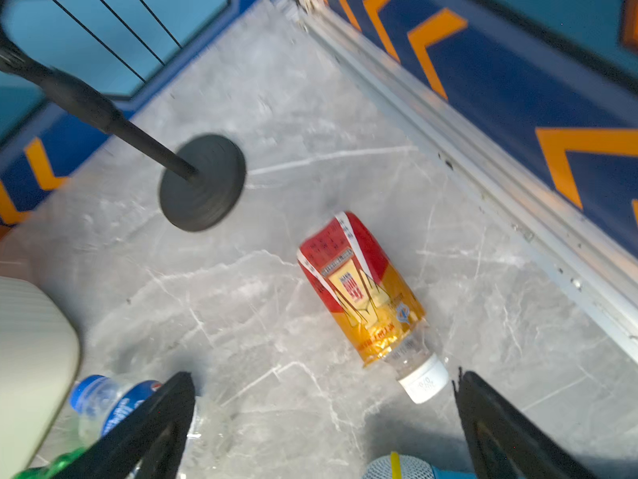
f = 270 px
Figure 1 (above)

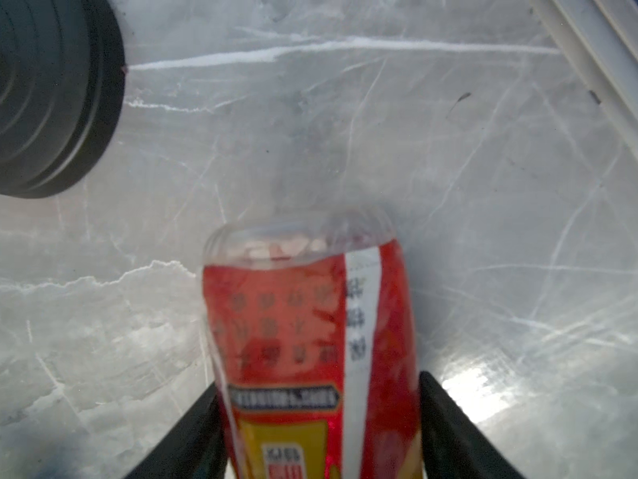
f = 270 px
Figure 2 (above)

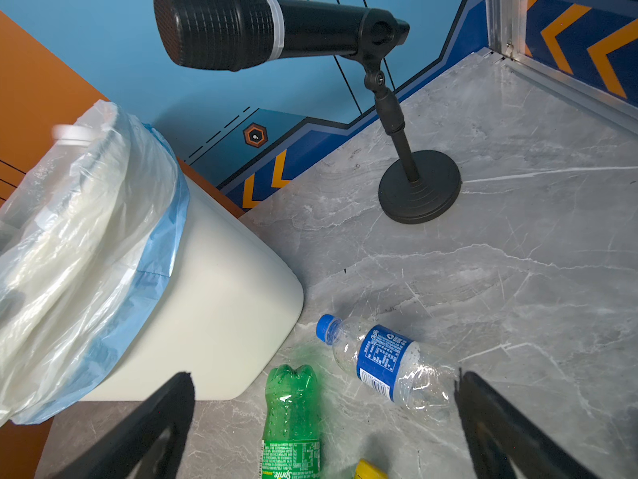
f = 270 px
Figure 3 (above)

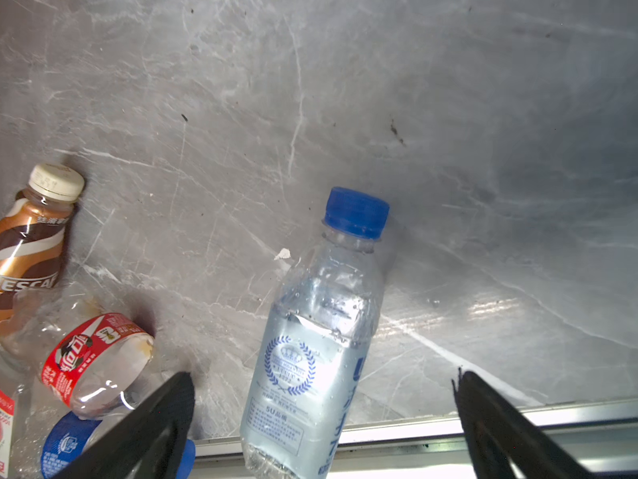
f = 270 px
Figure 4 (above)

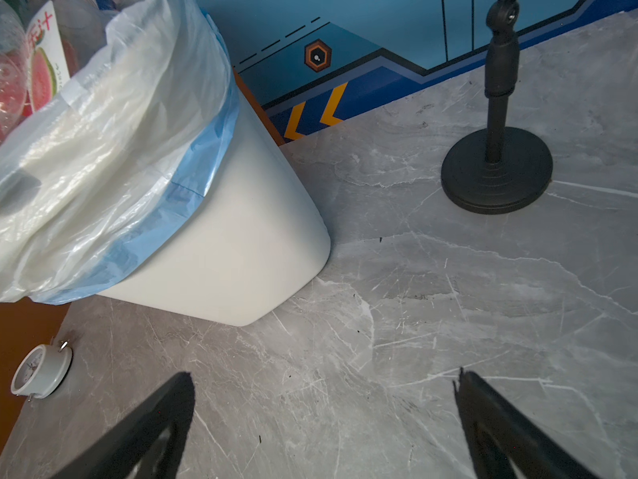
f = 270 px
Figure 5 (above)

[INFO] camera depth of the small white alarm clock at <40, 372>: 19.9 in
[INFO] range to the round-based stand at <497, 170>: 11.9 in
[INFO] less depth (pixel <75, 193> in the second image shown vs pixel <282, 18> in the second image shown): Pixel <282, 18> in the second image shown
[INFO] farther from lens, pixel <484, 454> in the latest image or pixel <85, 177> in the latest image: Pixel <85, 177> in the latest image
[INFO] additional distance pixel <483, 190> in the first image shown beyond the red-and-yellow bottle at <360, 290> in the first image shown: 1.9 in
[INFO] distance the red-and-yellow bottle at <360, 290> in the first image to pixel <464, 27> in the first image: 8.8 in
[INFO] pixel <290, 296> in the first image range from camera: 10.1 in
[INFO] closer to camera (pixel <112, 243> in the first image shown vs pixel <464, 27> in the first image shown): Pixel <464, 27> in the first image shown
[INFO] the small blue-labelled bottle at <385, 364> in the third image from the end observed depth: 10.0 in
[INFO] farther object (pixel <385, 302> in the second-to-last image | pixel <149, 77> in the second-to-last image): Pixel <149, 77> in the second-to-last image
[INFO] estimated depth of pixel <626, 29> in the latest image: 12.8 in
